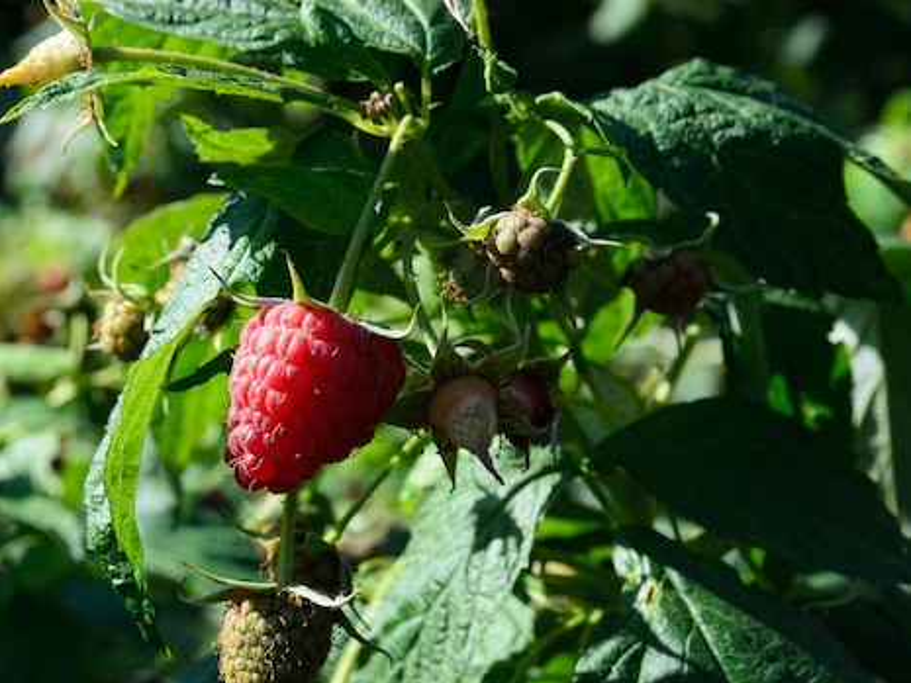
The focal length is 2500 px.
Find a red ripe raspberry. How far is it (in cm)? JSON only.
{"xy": [304, 394], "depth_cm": 26.8}
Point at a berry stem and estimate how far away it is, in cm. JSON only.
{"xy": [367, 218], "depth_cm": 27.9}
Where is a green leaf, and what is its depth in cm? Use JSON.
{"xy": [143, 392], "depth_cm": 28.2}
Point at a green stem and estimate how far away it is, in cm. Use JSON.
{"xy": [236, 69], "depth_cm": 29.5}
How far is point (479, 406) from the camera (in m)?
0.274
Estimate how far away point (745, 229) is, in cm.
29.9
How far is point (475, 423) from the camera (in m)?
0.273
